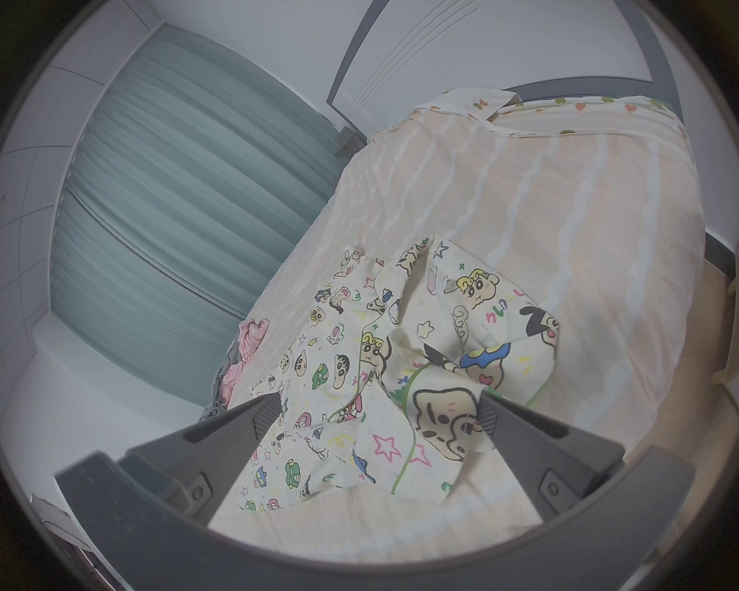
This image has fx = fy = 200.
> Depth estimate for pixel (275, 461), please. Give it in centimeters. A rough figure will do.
26 centimeters
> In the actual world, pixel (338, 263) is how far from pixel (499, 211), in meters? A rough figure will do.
0.38 meters
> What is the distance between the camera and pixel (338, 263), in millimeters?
497 millimeters
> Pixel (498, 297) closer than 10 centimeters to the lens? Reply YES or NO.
NO
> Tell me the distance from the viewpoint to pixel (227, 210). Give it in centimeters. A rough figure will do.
123 centimeters
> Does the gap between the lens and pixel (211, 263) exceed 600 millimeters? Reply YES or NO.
YES
